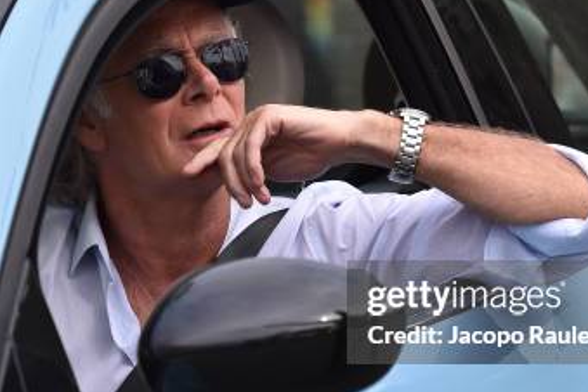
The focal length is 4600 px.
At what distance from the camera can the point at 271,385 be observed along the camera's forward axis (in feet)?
13.6

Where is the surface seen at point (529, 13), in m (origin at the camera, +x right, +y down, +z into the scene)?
(0.33, -0.26, 6.43)

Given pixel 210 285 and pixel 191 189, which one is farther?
pixel 191 189

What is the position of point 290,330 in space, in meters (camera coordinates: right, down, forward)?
(0.00, 0.12, 4.11)

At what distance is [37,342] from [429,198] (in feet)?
5.39

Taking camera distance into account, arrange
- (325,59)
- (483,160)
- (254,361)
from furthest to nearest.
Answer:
(325,59) → (483,160) → (254,361)

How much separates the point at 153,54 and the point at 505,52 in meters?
0.63

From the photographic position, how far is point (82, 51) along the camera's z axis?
4686 millimetres

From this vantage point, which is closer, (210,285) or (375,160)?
(210,285)

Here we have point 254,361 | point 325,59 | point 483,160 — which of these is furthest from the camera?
point 325,59

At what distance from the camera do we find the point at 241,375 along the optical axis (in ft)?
13.5

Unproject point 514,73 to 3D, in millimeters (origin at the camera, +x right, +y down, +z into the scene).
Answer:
(294, -163, 6144)

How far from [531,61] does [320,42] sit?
28.0 ft

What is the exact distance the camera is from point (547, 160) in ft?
18.9

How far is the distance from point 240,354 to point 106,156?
1.95 meters

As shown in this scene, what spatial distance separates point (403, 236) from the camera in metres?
6.01

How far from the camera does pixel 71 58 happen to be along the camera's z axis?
4.65 meters

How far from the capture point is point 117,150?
6.01 metres

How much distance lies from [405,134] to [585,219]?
0.25 meters

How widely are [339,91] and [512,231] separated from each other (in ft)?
12.5

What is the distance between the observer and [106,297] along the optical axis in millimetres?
5697

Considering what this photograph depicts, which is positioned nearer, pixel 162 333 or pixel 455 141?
pixel 162 333

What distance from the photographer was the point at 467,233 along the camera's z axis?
5854 mm
